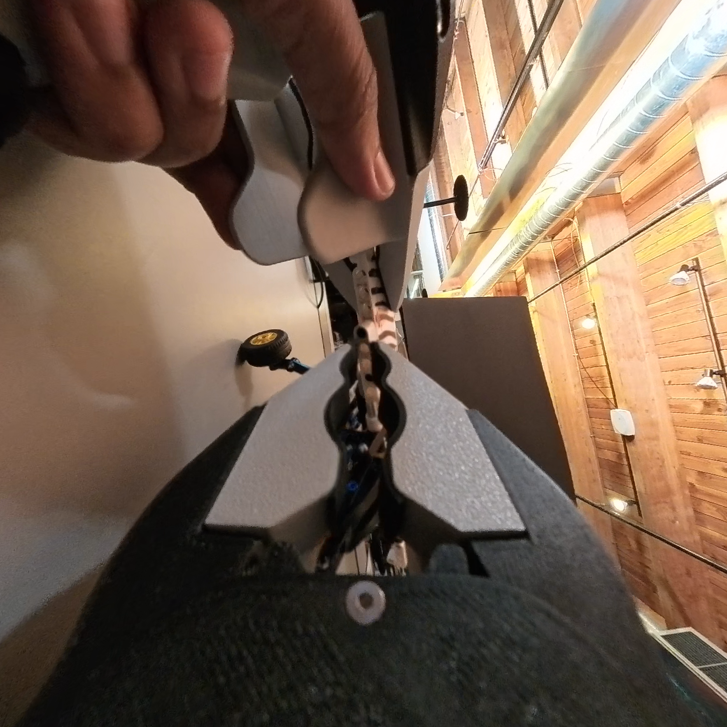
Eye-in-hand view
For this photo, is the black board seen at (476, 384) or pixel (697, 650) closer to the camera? The black board seen at (476, 384)
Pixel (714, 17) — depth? About 1.60 m
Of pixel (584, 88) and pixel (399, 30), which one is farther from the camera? Pixel (584, 88)
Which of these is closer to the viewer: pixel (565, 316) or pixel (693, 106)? Pixel (693, 106)
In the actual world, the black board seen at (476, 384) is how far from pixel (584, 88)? About 3.27 m
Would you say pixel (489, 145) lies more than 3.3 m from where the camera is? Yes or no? Yes
